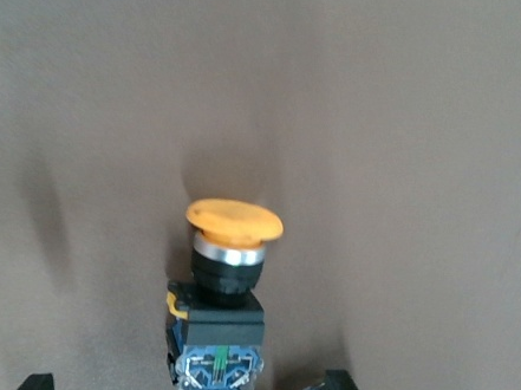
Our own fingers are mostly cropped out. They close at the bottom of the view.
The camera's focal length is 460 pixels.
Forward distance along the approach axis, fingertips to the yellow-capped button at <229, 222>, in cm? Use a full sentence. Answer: The axial distance from the jaws to the yellow-capped button at <229, 222> is 1.4 cm.
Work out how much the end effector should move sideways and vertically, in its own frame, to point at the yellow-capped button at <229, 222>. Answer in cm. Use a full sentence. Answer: The alignment correction needed for the yellow-capped button at <229, 222> in the gripper's own frame is 1.4 cm to the right and 5.6 cm up.
